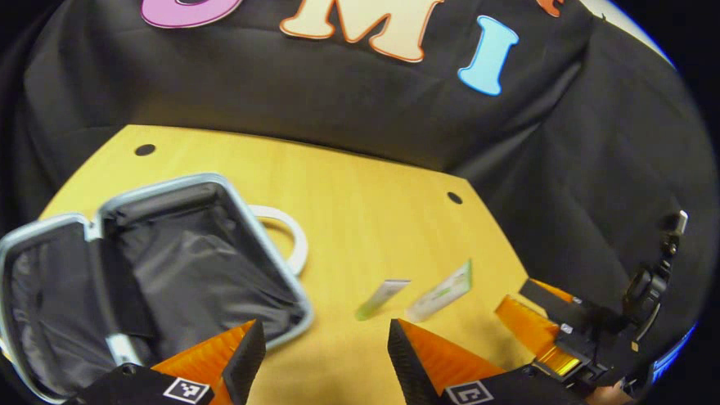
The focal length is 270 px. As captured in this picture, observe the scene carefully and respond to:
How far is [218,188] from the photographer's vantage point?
1.237 feet

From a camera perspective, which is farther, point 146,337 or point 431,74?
point 431,74

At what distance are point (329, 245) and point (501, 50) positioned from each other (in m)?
0.746

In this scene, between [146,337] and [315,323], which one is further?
[315,323]

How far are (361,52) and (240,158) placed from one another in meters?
0.389

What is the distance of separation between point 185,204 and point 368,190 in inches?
15.78

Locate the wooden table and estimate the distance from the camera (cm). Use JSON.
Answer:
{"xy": [365, 191], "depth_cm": 60.9}

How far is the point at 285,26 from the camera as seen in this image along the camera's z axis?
0.416 metres

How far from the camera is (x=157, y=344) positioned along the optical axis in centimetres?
19.0

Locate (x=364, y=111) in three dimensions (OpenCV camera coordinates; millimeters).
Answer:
(15, -255, 614)

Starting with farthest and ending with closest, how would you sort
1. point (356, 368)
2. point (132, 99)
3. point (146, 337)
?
point (132, 99) → point (356, 368) → point (146, 337)

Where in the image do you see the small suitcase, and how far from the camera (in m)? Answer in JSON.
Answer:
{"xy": [193, 265], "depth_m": 0.294}

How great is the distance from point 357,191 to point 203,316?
0.436 meters

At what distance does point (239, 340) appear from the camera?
0.323 ft

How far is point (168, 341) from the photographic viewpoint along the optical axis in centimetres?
20.2

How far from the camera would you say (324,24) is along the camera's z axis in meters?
0.432

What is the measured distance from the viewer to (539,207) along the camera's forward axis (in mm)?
723

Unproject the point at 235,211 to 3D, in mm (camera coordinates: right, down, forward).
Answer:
(-187, 13, 362)

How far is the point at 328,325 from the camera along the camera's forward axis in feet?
1.048
